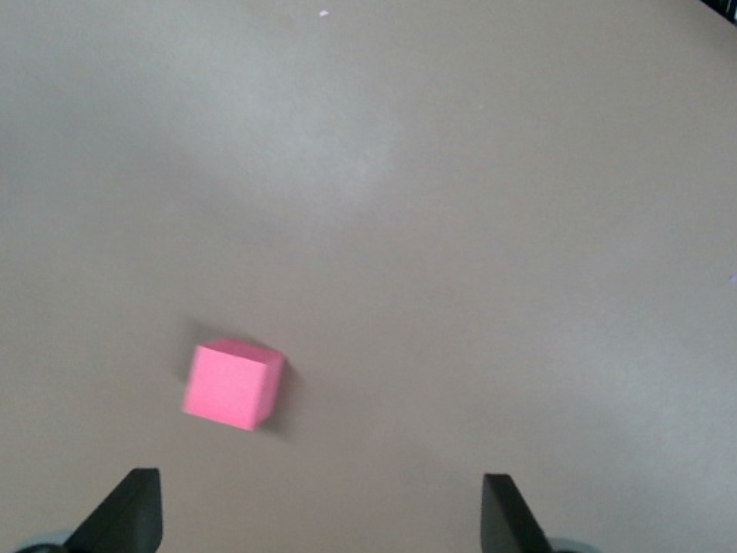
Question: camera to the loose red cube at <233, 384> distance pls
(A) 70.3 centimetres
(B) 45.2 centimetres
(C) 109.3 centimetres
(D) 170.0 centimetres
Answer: B

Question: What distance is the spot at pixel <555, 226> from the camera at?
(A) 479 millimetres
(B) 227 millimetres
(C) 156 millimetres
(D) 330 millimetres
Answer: A

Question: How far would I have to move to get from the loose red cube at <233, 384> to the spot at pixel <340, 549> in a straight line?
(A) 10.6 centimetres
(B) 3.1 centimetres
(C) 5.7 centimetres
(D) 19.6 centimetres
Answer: D

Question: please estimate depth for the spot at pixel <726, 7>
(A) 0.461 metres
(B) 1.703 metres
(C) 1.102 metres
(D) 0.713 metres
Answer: A

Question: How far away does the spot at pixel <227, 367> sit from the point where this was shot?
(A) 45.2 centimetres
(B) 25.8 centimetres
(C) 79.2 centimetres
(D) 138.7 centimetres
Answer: A

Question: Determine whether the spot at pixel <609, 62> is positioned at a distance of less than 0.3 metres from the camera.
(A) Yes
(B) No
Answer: B

